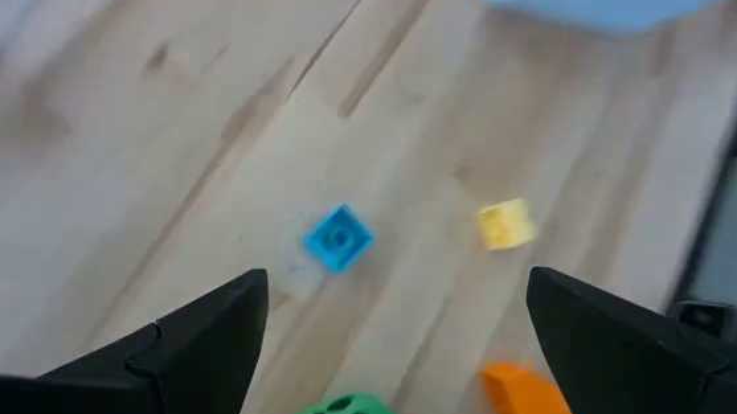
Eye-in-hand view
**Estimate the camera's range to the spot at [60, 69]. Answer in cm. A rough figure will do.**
27

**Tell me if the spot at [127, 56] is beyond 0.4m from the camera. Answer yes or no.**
No.

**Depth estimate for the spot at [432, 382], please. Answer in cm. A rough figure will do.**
30

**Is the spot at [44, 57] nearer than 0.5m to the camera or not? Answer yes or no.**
Yes.

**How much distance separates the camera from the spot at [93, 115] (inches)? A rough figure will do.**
11

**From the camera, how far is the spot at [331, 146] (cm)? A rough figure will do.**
31

